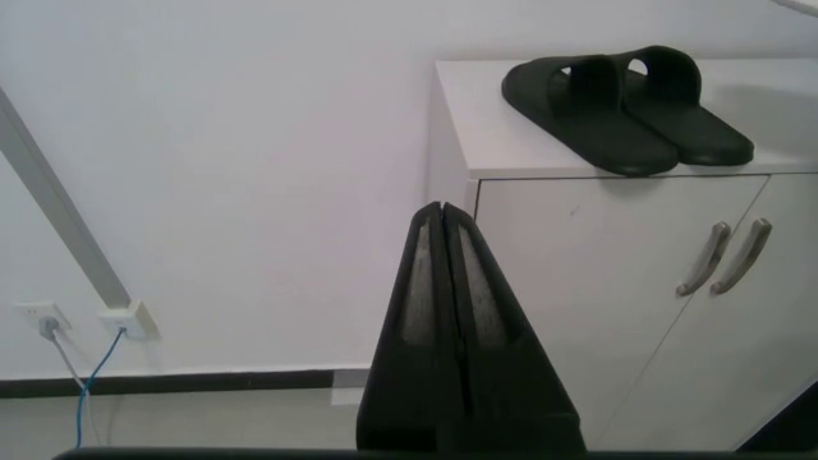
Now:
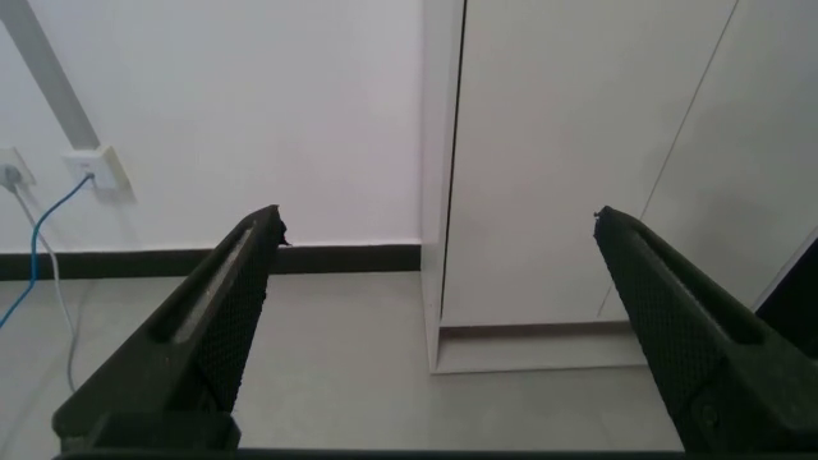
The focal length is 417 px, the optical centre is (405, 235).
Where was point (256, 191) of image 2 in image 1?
[271, 331]
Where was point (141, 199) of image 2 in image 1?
[166, 339]
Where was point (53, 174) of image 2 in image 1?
[87, 323]
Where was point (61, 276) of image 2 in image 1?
[92, 394]
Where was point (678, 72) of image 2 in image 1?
[637, 350]
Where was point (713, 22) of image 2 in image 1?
[666, 326]
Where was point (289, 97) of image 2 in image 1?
[303, 269]
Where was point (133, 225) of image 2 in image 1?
[158, 355]
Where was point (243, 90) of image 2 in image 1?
[262, 265]
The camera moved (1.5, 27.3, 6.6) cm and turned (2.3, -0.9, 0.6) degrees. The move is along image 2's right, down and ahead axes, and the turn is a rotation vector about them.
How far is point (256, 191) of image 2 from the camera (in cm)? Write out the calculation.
Match in image 1: (271, 331)
Lens distortion: small
Without the rotation = (271, 331) rotated by (-2.3, 0.9, -0.6) degrees = (278, 350)
Parallax in y = 350 - 191 = 159 px
Pixels from centre = 350 - 235 = 115 px
Depth = (focal length * move down - pixels from centre * move ahead) / parallax = (417 * 27.3 - 115 * 6.6) / 159 = (11384.1 - 759) / 159 = 10625.1 / 159 = 66.8 cm
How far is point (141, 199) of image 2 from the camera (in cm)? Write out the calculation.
Match in image 1: (166, 339)
Lens distortion: small
Without the rotation = (166, 339) rotated by (-2.3, 0.9, -0.6) degrees = (173, 358)
Parallax in y = 358 - 199 = 159 px
Pixels from centre = 358 - 235 = 123 px
Depth = (focal length * move down - pixels from centre * move ahead) / parallax = (417 * 27.3 - 123 * 6.6) / 159 = (11384.1 - 811.8) / 159 = 10572.3 / 159 = 66.5 cm
